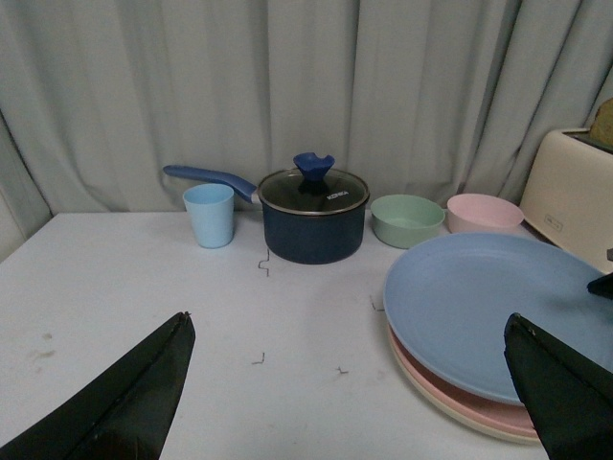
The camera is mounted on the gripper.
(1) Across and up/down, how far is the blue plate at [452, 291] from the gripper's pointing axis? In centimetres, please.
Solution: Right: 16.6 cm, down: 21.7 cm
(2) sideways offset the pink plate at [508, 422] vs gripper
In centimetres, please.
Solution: Right: 16.4 cm
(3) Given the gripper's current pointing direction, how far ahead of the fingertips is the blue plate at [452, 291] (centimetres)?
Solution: 28.4 cm
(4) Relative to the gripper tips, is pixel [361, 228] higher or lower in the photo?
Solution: Higher
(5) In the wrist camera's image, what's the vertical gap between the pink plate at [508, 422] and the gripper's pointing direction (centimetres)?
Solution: Down: 23.0 cm
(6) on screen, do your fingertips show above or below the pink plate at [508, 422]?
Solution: Above
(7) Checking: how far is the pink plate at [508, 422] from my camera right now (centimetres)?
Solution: 32.3 cm
